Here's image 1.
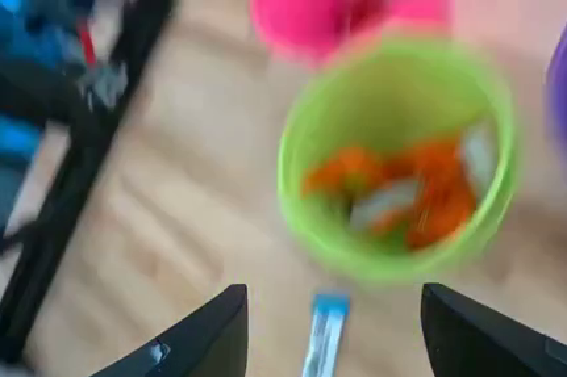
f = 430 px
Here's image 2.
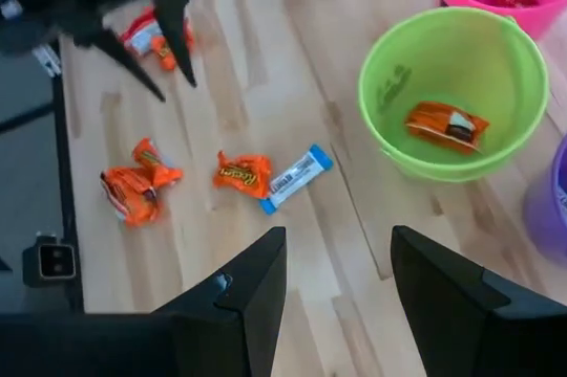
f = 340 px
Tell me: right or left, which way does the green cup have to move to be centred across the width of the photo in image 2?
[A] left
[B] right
A
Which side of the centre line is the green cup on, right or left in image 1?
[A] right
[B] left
A
